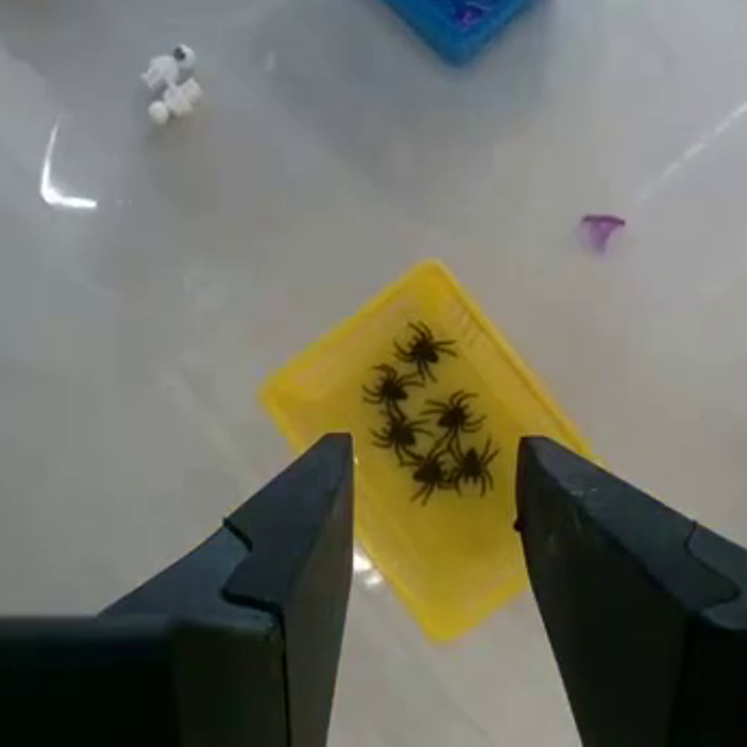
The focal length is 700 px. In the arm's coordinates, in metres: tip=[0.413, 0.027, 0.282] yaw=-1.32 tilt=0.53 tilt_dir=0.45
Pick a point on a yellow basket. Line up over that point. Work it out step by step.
Yellow basket: pixel (423, 489)
Going straight down, the gripper lands at: (465, 471)
Offset right in the picture ≈ -0.023 m
Offset up in the picture ≈ -0.011 m
Picture right, in the arm's axes = (cos(yaw), sin(yaw)) = (cos(-1.32), sin(-1.32)) = (0.248, -0.969)
Picture up, in the arm's axes = (-sin(yaw), cos(yaw)) = (0.969, 0.248)
Move = offset right · picture right + offset up · picture up = -0.023 · (0.248, -0.969) + (-0.011) · (0.969, 0.248) = (-0.016, 0.020) m
New position = tip + move = (0.413, 0.027) + (-0.016, 0.020) = (0.397, 0.047) m
Distance to move = √((-0.016)² + 0.020²) = 0.026 m
Lined up before moving (within 0.02 m)? 0.026 ≥ 0.02, so no
